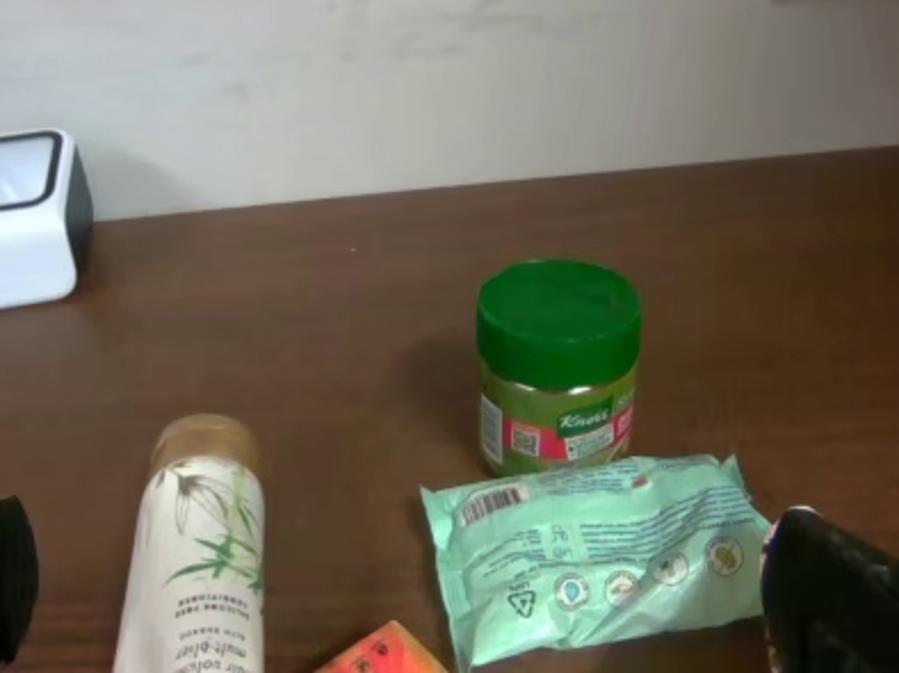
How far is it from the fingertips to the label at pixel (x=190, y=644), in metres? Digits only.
0.157

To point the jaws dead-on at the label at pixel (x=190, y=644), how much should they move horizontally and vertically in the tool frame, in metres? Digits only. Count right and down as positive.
-0.057, 0.120

